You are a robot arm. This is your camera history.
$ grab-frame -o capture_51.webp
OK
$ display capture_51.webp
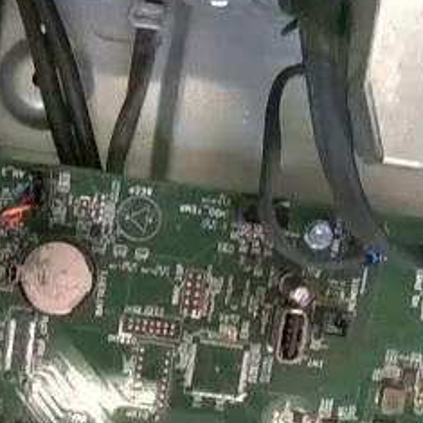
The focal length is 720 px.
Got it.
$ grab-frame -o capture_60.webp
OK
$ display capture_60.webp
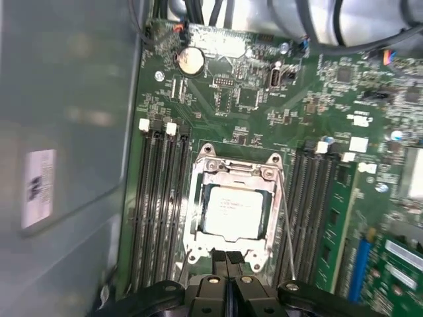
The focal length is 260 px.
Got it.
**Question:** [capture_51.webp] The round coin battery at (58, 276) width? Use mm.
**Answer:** 21 mm

